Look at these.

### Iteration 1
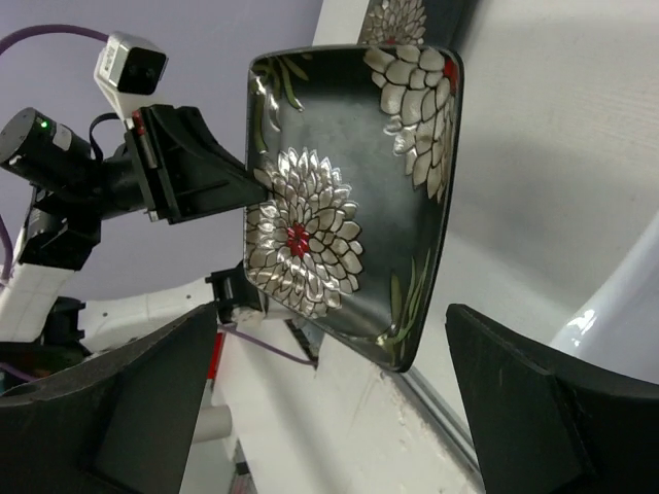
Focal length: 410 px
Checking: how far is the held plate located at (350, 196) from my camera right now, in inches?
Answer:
11.1 inches
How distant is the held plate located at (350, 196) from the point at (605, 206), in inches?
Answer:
8.2 inches
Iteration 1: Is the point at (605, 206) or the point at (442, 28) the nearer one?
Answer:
the point at (605, 206)

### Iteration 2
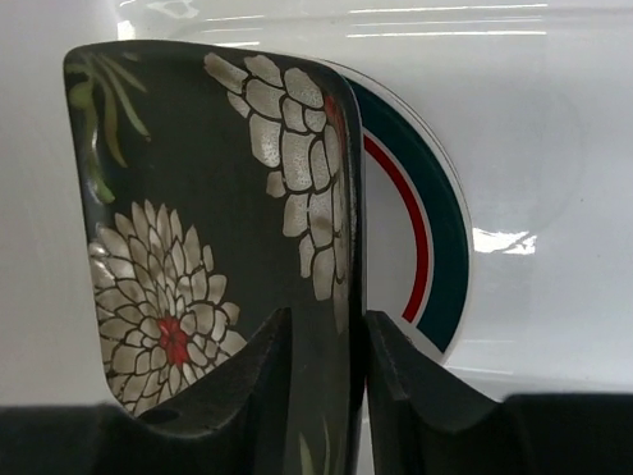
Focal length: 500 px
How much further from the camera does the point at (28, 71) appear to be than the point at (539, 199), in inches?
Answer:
2.1 inches
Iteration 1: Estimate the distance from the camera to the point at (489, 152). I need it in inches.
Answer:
16.3 inches
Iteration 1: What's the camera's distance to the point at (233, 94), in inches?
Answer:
30.9 inches

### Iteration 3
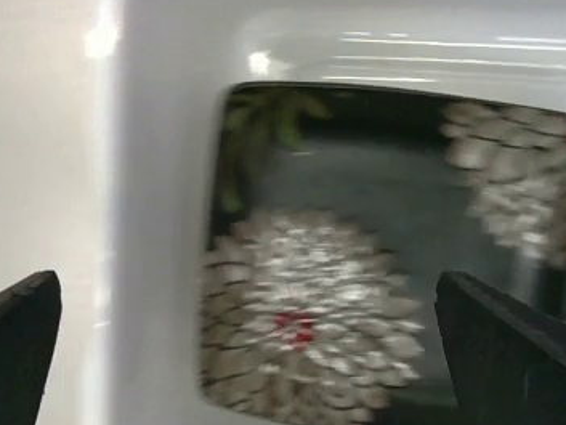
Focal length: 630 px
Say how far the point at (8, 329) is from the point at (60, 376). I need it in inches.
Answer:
15.7 inches
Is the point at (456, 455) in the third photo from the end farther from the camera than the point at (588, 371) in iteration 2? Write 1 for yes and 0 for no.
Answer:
1

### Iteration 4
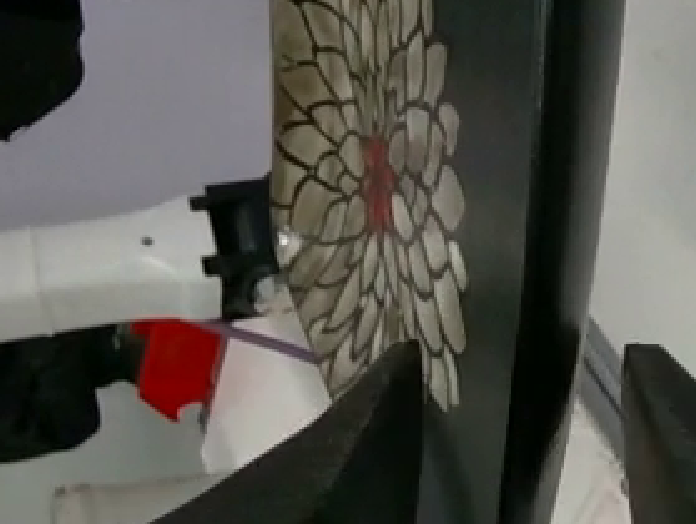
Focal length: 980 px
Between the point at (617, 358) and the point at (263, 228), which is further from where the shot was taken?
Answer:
the point at (263, 228)
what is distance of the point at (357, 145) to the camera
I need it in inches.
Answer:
10.0 inches
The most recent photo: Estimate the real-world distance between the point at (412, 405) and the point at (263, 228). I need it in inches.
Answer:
19.7 inches
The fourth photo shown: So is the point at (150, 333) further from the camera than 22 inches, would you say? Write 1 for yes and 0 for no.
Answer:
1
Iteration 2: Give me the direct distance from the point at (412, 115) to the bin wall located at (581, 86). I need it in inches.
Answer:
3.3 inches
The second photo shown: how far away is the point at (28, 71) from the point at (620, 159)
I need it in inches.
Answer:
13.6 inches
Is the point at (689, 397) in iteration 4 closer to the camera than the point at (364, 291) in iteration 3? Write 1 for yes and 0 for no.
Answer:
1
